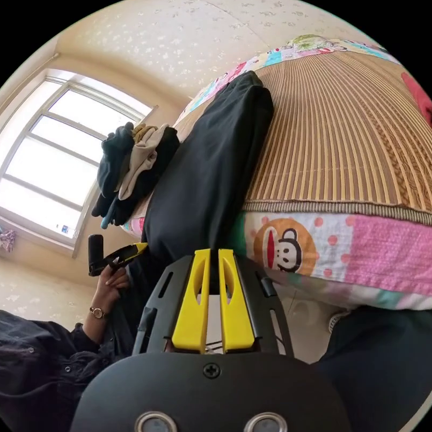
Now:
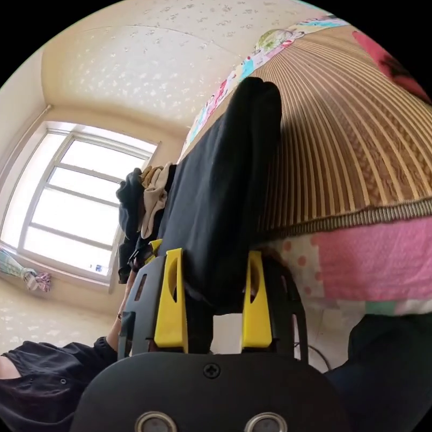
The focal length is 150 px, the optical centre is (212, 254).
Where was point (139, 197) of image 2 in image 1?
[126, 152]
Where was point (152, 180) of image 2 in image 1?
[144, 137]
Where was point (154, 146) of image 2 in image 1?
[149, 109]
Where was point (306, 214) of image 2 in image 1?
[342, 194]
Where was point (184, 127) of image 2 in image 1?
[185, 97]
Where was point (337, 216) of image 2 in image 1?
[374, 203]
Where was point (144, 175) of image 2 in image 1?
[135, 131]
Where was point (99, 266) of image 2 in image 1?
[65, 227]
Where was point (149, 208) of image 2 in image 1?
[135, 166]
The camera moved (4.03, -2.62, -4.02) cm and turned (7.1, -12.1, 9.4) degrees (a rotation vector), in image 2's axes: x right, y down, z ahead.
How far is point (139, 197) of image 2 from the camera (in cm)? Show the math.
In image 1: (126, 152)
Lens distortion: too large to triangulate
Estimated depth ≈ 54.1 cm
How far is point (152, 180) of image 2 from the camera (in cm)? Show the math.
In image 1: (144, 137)
Lens distortion: too large to triangulate
Estimated depth ≈ 63.5 cm
